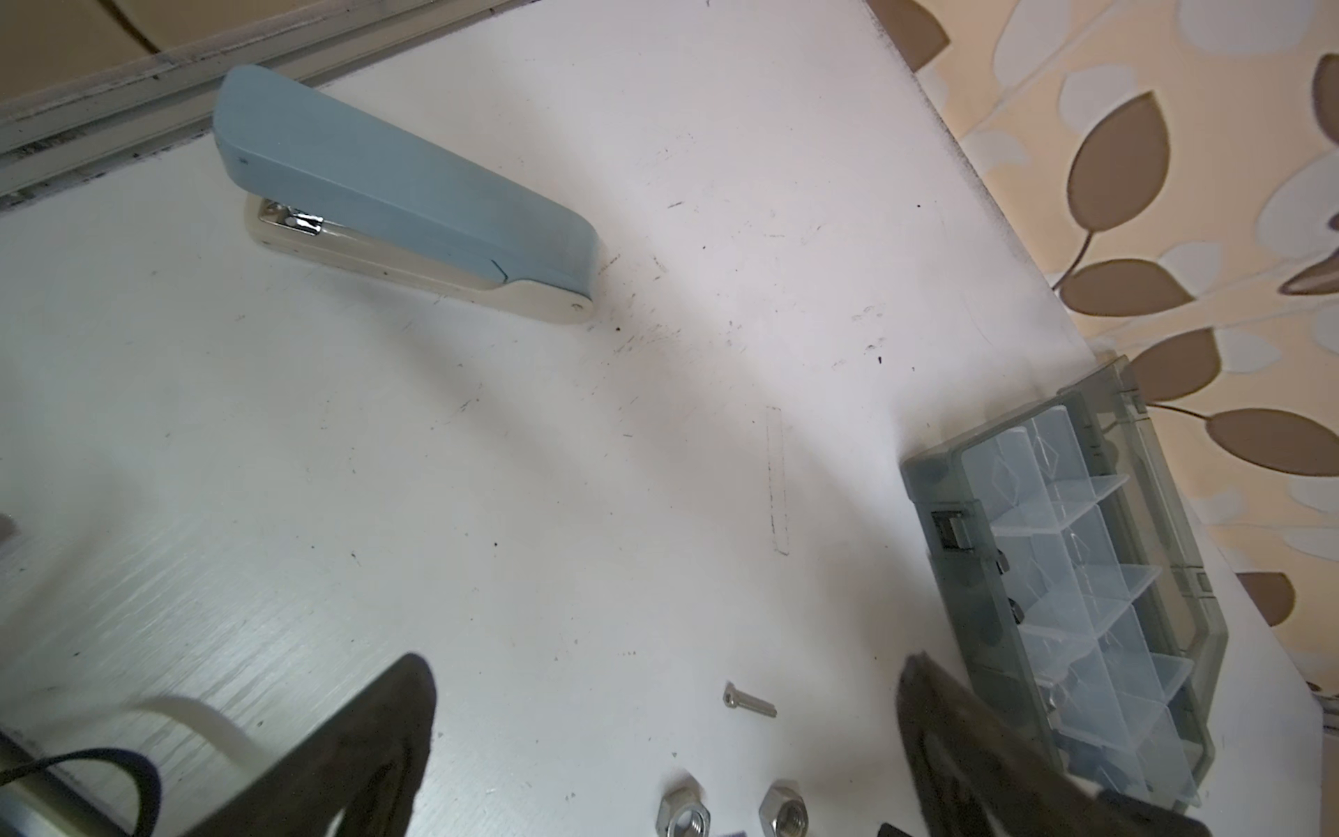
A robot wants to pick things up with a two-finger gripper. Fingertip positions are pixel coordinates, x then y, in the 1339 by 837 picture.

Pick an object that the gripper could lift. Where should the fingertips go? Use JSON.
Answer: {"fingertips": [[452, 319], [474, 156]]}

